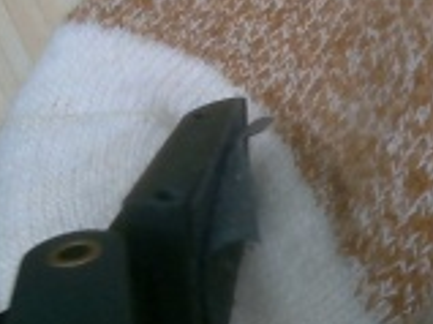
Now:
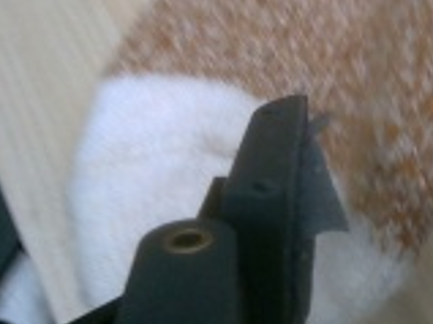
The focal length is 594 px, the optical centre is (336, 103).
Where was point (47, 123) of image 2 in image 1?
out of view
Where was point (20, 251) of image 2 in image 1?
out of view
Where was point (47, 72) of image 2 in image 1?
out of view
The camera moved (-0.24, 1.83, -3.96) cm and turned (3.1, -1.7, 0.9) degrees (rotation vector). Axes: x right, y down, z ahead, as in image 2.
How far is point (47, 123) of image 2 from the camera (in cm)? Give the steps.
In image 1: out of view, so can't triangulate
Depth by eye ≈ 16.8 cm
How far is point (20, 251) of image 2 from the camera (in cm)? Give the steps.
In image 1: out of view, so can't triangulate
Depth by eye ≈ 23.3 cm
